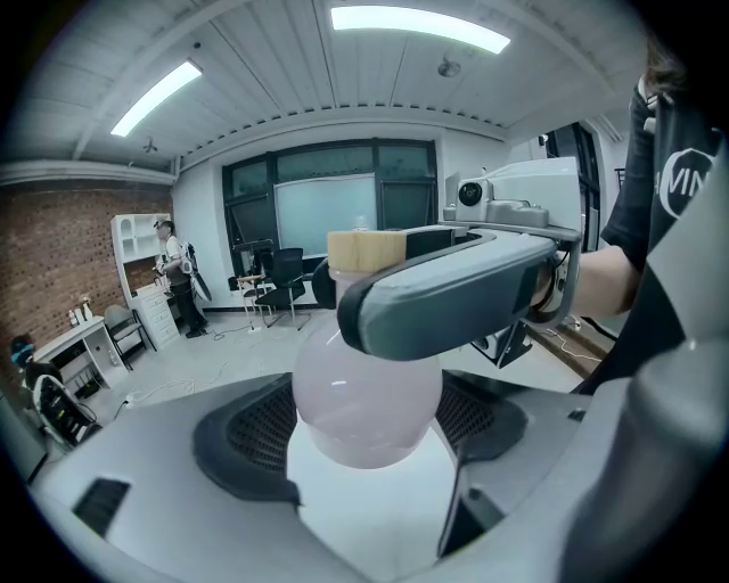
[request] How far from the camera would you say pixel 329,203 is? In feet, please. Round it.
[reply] ~8 ft
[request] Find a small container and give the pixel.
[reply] 368,387
